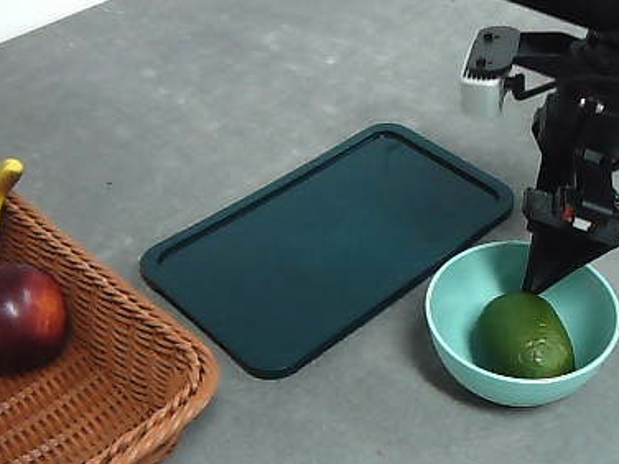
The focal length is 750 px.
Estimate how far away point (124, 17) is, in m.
0.82
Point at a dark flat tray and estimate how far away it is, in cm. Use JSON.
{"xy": [321, 236], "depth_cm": 57.9}
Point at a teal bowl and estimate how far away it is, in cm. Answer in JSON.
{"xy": [451, 285], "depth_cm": 49.1}
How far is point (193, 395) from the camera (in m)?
0.41
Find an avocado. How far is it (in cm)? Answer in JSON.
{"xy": [521, 336], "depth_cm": 45.7}
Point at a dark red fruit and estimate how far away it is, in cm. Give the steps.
Location: (9, 316)
Edge pixels: (2, 266), (19, 373)
Size in pixels = sqrt((19 - 2)^2 + (373 - 266)^2) = 108 px
True size ≈ 6.7 cm
Depth = focal length * true size / size in pixels = 750 * 6.7 / 108 = 46.5 cm
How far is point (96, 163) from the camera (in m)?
0.65
